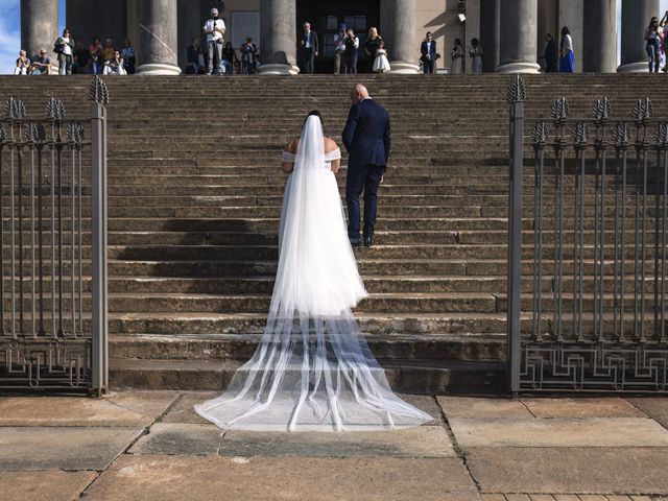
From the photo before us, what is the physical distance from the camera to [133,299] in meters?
6.88

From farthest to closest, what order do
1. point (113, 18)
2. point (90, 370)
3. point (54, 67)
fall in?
point (113, 18)
point (54, 67)
point (90, 370)

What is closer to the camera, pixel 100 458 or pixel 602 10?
pixel 100 458

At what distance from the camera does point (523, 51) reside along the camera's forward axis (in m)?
20.2

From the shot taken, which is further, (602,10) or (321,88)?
(602,10)

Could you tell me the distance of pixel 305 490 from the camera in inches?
142

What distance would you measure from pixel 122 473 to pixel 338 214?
11.5 ft

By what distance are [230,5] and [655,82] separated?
19667 millimetres

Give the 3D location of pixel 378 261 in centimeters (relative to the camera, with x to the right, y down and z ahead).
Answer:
(43, 11, 773)

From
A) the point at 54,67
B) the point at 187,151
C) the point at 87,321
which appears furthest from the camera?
the point at 54,67

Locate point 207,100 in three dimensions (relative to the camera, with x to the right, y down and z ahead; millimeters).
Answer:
(-2352, -2778, 14828)

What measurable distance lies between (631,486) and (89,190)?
24.4 feet

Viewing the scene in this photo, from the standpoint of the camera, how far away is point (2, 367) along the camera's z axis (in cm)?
570

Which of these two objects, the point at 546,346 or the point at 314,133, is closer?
the point at 546,346

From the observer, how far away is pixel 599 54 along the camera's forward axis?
2473 centimetres

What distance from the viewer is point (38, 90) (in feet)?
51.6

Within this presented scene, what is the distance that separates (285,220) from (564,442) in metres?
3.24

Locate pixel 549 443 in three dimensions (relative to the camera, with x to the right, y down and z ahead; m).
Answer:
(1.16, 1.04, 4.32)

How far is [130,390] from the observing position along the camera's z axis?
5613mm

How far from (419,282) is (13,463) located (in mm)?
4142

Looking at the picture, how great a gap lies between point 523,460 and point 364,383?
1.52 meters

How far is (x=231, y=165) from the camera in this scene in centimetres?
1067

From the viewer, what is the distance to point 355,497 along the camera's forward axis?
3.51m
